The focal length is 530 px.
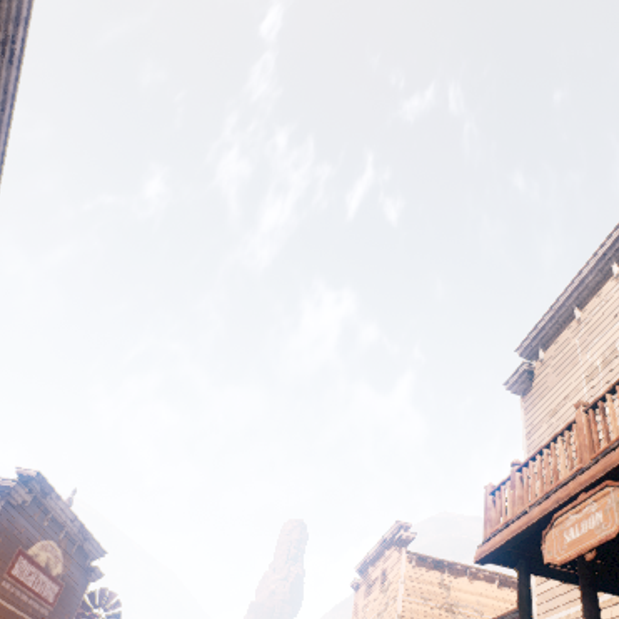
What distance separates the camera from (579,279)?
537 inches

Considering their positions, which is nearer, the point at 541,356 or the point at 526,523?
the point at 526,523

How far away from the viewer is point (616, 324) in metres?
11.9

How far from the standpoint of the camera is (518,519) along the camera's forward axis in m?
7.34

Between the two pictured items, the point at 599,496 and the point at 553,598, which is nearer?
the point at 599,496

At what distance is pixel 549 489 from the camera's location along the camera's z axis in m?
6.98

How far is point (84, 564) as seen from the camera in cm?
2599

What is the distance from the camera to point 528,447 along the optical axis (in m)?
14.4

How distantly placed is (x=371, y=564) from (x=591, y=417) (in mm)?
29150

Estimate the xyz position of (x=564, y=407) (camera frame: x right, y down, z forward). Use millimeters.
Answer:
(6694, 2584, 13062)

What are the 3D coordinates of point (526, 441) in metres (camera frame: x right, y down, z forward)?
(6.34, 3.84, 14.60)

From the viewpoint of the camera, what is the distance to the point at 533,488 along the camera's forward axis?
7.51m

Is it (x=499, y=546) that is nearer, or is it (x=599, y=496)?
(x=599, y=496)

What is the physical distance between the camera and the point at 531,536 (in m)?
7.66

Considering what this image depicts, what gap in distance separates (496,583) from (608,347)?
19253mm

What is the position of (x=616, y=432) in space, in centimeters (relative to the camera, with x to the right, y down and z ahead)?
(371, 149, 595)

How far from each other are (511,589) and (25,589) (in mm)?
21988

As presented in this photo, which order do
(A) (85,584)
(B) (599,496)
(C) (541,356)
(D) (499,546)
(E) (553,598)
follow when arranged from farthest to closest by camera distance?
(A) (85,584) → (C) (541,356) → (E) (553,598) → (D) (499,546) → (B) (599,496)

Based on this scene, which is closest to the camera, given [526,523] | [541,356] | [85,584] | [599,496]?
[599,496]

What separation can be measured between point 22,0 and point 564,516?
13.7m

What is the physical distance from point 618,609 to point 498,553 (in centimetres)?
355

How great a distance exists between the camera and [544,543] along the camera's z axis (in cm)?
646

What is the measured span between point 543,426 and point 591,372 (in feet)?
7.75
